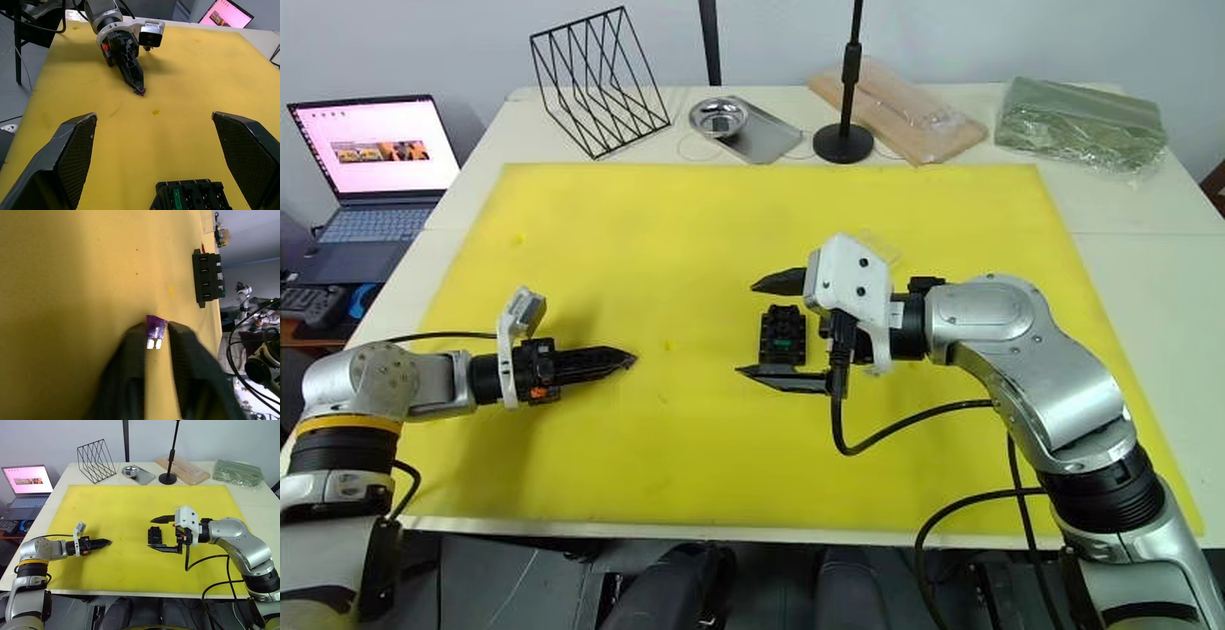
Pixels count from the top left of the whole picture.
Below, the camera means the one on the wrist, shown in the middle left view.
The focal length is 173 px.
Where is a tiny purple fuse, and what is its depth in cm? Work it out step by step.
Location: (156, 327)
Edges: (157, 316), (157, 348)
Size in the image = 348 − 316 = 32 px
True size ≈ 1.9 cm
Distance = focal length × true size ÷ size in the image = 173 × 1.9 ÷ 32 = 10.3 cm
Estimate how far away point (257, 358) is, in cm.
40.2
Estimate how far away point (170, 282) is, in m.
0.144
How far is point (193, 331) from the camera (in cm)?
8.3
